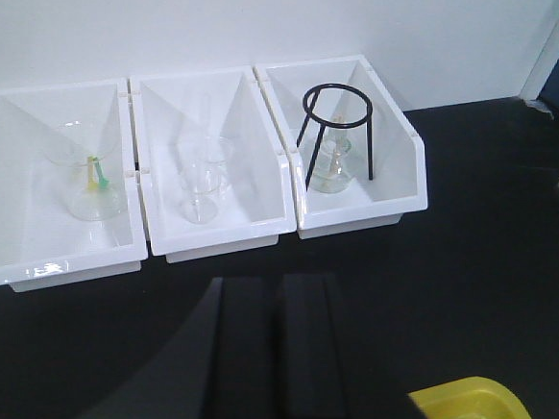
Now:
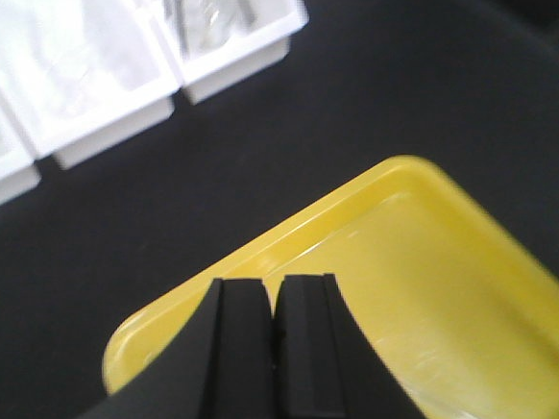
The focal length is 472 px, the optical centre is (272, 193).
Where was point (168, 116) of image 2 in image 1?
[276, 243]
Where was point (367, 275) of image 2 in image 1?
out of view
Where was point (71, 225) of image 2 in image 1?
[157, 324]
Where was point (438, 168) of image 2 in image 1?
[526, 403]
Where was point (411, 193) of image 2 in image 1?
out of view
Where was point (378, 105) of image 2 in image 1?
[479, 307]
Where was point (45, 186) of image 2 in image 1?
[146, 275]
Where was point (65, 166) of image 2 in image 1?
[172, 260]
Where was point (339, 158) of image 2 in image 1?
[427, 351]
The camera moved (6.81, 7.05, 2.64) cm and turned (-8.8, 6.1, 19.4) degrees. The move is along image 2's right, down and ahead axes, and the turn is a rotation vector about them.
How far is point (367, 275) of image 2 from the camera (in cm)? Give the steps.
In image 1: out of view, so can't triangulate
Depth ≈ 42.1 cm
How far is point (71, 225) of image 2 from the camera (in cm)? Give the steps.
In image 1: (157, 324)
Lens distortion: small
Without the rotation = (157, 324) rotated by (8.8, -6.1, -19.4) degrees = (147, 291)
Shift in x = 147 - 71 = 76 px
Pixels from centre = 147 - 272 = -125 px
Depth = (focal length · move right - pixels from centre · move ahead) / shift = (472 · 6.81 - (-125) · 2.64) / 76 = (3214.32 - (-330)) / 76 = 3544.32 / 76 = 46.6 cm
